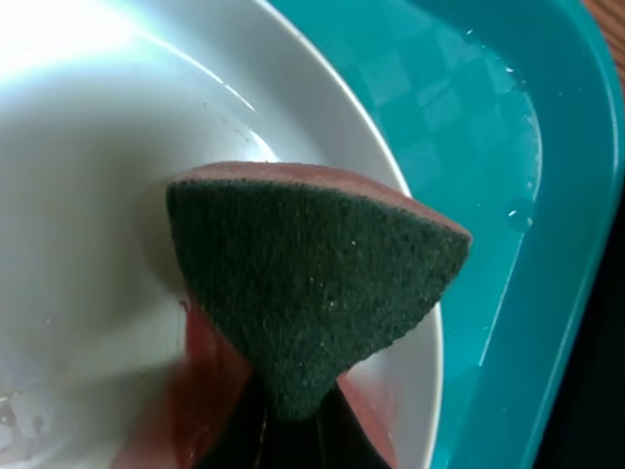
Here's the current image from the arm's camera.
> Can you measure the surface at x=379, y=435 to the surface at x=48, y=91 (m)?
around 0.115 m
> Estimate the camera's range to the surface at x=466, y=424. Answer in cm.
around 13.3 cm
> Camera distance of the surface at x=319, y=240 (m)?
around 0.075 m
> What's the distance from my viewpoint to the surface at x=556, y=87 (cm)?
around 12.9 cm
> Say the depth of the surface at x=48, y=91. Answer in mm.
around 85 mm
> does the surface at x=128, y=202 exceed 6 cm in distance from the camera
yes
